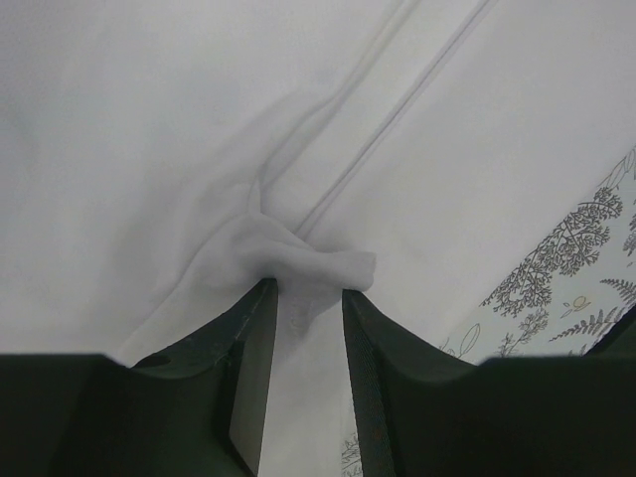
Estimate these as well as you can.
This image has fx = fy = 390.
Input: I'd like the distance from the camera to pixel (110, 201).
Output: 14.0 cm
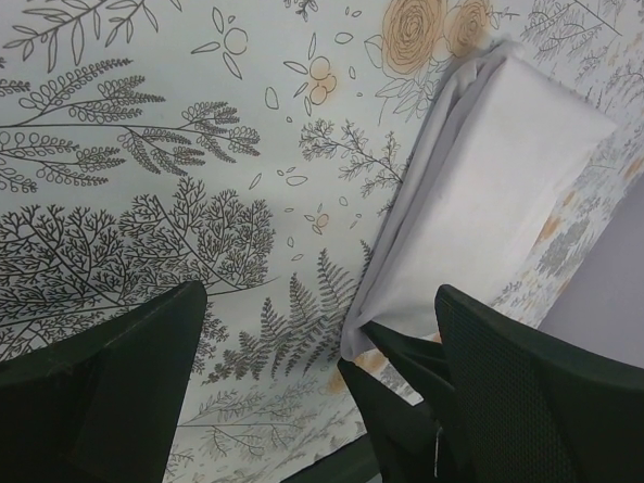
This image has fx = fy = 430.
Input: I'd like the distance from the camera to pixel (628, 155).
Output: 56.6 cm
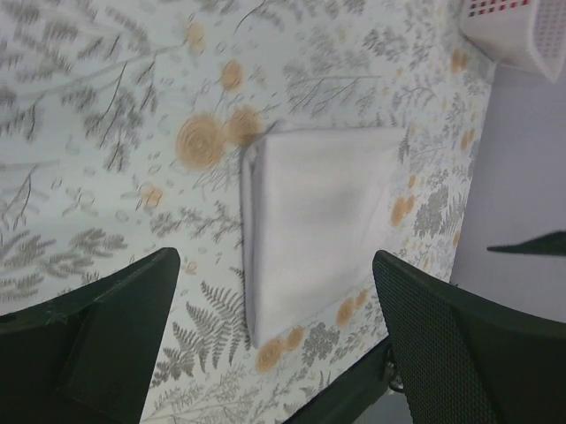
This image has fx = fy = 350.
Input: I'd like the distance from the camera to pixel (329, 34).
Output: 31.9 cm
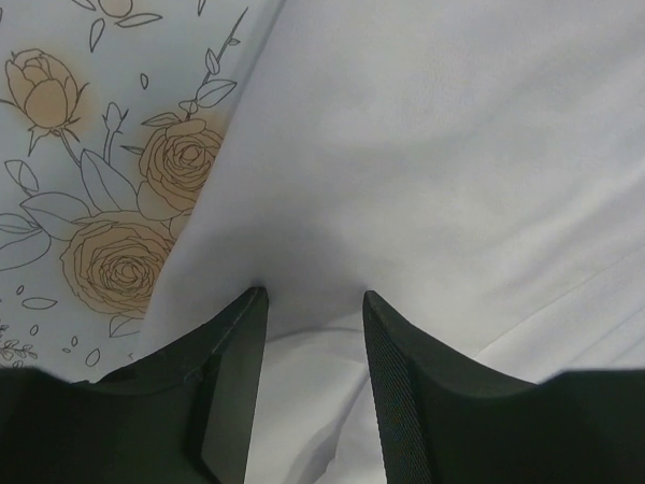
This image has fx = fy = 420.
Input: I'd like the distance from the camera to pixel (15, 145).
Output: 11.0 cm
